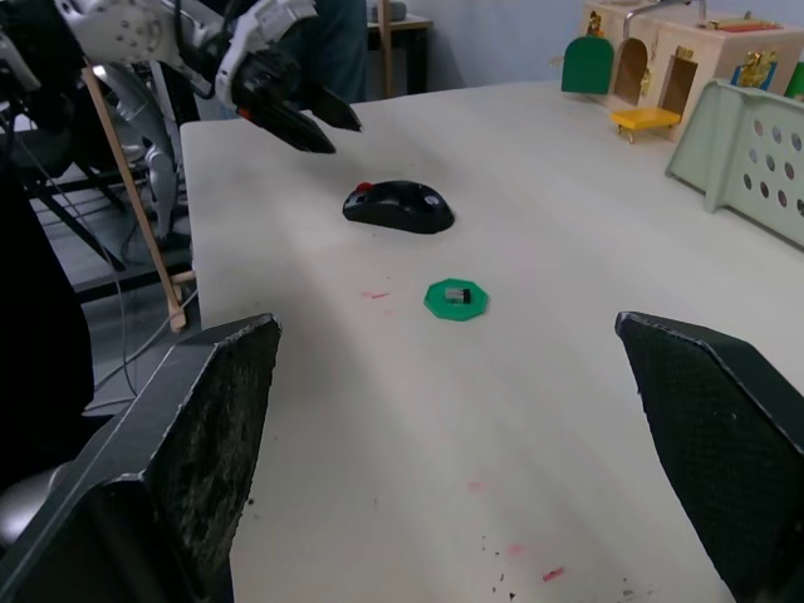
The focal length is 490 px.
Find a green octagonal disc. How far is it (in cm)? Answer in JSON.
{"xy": [445, 308], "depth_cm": 36.2}
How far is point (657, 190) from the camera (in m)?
0.51
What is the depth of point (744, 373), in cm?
6.8
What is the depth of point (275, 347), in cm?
10.1
